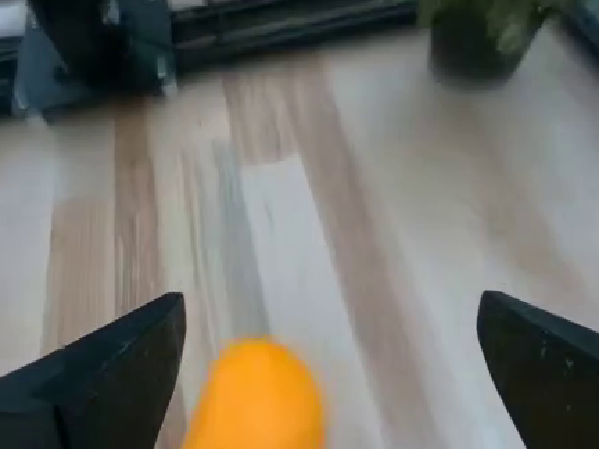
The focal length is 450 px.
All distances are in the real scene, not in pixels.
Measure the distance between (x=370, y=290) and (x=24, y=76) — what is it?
32.1 centimetres

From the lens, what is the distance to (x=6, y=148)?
342mm

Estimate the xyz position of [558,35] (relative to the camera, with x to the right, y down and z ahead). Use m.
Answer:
(0.205, -0.150, 0.361)

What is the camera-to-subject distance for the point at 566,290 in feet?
0.816

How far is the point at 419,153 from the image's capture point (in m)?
0.308

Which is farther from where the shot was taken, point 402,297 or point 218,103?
point 218,103

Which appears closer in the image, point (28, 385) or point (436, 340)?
point (28, 385)

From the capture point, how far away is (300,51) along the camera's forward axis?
374 millimetres

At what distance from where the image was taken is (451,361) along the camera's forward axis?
0.233 meters

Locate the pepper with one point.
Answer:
(251, 413)

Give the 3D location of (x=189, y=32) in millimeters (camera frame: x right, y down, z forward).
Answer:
(-93, -161, 379)

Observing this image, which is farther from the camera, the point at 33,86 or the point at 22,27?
the point at 22,27

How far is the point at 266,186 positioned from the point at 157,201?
0.246ft

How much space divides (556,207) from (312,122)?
0.170m

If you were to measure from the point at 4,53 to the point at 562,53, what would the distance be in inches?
17.85

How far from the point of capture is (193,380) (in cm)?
23.7

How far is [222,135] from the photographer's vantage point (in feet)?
1.087

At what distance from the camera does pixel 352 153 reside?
1.024 ft
